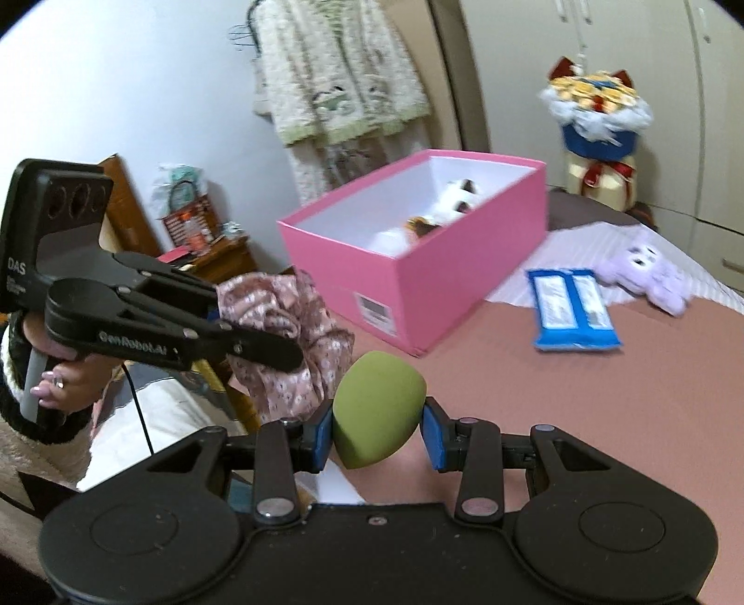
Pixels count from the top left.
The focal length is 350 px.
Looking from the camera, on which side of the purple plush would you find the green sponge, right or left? left
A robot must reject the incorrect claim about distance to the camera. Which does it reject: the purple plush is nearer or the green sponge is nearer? the purple plush is nearer
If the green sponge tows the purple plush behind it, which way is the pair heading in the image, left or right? left
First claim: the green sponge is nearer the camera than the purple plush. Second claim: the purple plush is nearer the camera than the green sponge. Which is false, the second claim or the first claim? the second claim
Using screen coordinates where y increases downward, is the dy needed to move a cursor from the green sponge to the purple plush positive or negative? negative
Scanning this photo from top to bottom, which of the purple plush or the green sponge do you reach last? the green sponge
